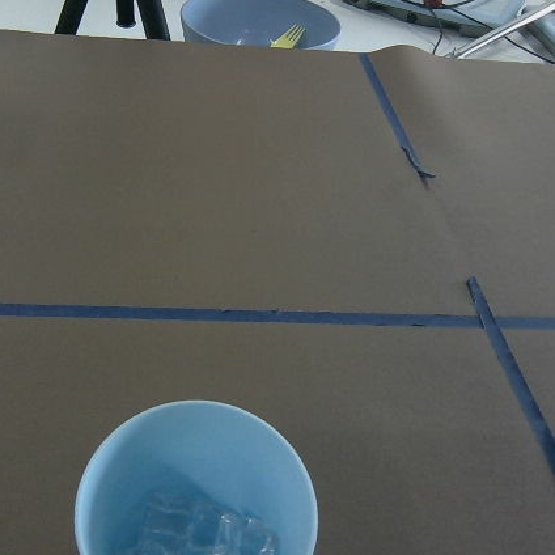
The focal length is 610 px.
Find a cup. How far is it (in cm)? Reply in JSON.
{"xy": [179, 448], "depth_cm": 24.2}
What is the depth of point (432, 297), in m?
0.396
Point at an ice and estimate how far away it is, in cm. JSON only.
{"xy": [189, 536], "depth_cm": 24.8}
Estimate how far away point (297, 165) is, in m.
0.497
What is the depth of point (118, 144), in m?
0.500
